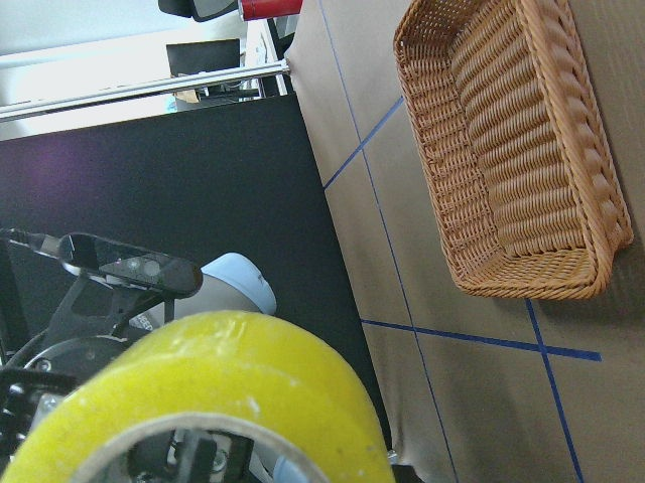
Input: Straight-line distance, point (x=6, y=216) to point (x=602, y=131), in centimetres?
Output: Around 136.3 cm.
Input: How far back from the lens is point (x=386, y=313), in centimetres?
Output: 110.3 cm, roughly.
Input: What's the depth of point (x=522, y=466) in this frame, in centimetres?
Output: That's 68.2 cm.
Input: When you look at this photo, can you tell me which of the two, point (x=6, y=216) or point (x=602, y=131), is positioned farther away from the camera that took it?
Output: Point (x=6, y=216) is the more distant one.
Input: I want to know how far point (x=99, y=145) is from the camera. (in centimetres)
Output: About 130.0 cm from the camera.
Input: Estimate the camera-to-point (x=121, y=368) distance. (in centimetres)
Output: Around 11.1 cm.
